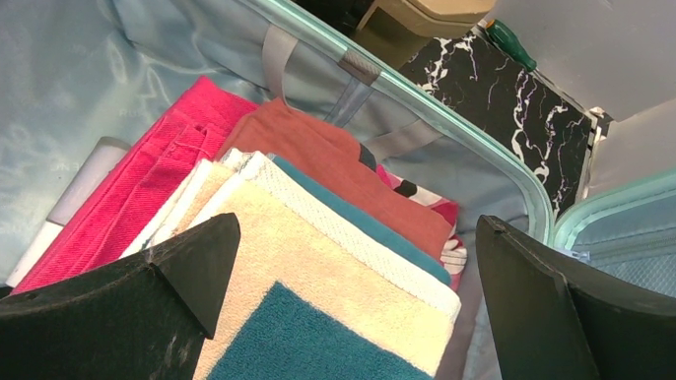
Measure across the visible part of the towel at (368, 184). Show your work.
Physical span ≈ 17.9 cm
Edges: (245, 117), (450, 228)
Apparent span = √((450 - 245)² + (228 - 117)²) = 233 px
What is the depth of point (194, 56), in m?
0.366
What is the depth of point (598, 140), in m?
0.606
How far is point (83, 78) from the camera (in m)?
0.330
